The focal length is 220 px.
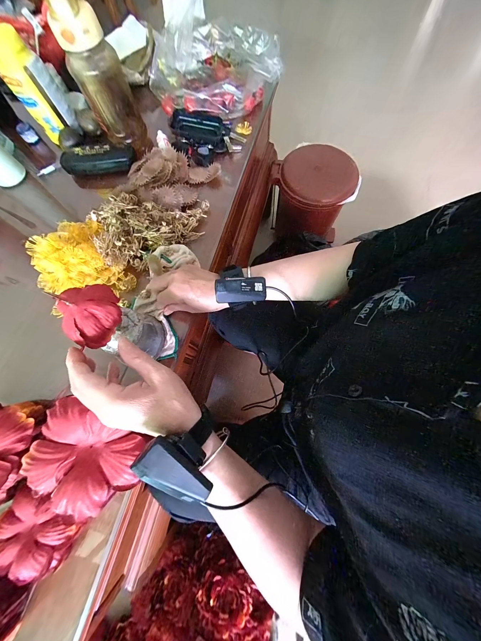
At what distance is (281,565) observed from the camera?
0.22 metres

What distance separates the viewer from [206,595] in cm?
49.8

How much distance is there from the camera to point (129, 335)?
0.31m

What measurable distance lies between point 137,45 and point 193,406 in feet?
2.76

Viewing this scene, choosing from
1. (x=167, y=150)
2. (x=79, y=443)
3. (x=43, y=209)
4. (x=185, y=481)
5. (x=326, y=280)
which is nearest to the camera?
(x=185, y=481)

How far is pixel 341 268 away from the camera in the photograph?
33.3 cm

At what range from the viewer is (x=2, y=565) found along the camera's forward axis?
27.3 centimetres

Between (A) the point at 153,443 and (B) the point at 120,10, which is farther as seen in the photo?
(B) the point at 120,10

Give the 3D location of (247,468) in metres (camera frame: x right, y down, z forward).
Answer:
(0.008, 0.171, 0.258)

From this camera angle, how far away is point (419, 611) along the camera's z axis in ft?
0.44

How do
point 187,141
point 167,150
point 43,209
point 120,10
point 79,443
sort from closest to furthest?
point 79,443
point 167,150
point 187,141
point 43,209
point 120,10

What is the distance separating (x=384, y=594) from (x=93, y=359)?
0.34 meters

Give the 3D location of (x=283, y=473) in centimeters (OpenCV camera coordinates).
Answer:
(7.2, 25.7, 37.6)

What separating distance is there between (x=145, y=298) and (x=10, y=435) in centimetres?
25.0

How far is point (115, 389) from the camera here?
8.43 inches

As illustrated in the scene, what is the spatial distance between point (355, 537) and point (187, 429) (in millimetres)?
168

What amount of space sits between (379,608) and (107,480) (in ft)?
0.88

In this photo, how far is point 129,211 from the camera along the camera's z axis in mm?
402

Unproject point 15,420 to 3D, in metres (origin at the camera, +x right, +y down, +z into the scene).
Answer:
(-0.300, 0.134, 0.298)

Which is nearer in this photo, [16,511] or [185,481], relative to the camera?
[185,481]

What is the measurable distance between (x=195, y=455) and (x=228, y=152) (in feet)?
1.89

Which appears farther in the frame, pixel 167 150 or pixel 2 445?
pixel 167 150

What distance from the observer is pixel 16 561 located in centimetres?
27.0
